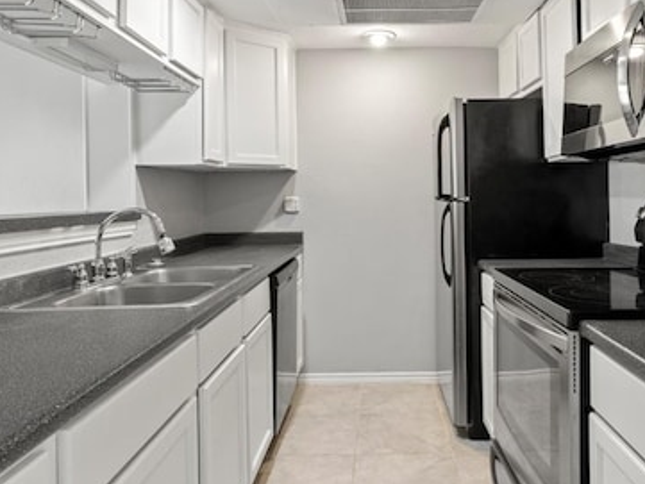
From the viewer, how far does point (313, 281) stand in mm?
3582

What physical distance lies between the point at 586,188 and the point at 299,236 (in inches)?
71.7

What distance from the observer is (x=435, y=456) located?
8.38 feet

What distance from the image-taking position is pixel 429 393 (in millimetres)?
3338

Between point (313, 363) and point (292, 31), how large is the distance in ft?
6.94

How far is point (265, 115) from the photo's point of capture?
3049mm

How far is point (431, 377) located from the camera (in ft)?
11.6

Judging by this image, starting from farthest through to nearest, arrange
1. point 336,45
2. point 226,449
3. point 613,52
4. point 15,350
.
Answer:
point 336,45 → point 226,449 → point 613,52 → point 15,350

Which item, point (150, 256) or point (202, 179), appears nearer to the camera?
point (150, 256)

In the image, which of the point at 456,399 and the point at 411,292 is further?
the point at 411,292

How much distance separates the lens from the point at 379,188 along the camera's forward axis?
3.48 m

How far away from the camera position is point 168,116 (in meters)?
2.63

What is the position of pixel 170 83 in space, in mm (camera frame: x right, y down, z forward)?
(-688, -740, 2472)

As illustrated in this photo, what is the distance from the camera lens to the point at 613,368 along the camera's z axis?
1.14 m

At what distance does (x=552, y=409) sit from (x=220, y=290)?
1.10 meters

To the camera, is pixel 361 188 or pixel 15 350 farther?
pixel 361 188

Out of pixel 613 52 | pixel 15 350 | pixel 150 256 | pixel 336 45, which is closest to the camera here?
pixel 15 350

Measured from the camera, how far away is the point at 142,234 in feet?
8.61

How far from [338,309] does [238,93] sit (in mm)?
1527

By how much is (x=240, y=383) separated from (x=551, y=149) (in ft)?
5.43

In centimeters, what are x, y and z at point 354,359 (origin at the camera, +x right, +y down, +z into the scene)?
(23, 76, 359)

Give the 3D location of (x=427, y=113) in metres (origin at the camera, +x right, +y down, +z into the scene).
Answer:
(0.71, -0.86, 3.40)

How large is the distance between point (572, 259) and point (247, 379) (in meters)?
1.55
